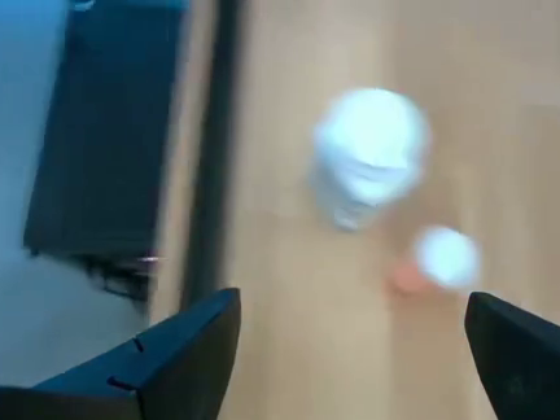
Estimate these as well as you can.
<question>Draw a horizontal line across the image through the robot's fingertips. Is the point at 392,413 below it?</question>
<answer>yes</answer>
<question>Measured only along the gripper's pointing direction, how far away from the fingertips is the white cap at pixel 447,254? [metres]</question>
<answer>0.085 m</answer>
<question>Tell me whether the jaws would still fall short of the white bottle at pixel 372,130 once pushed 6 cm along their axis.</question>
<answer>yes</answer>
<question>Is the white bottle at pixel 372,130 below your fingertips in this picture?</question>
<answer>no</answer>
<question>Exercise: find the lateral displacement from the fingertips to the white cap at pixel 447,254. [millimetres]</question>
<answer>right 50 mm</answer>
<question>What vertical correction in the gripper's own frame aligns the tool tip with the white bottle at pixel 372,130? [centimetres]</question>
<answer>up 3.7 cm</answer>
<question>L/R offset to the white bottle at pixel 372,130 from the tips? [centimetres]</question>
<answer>right 1.4 cm</answer>
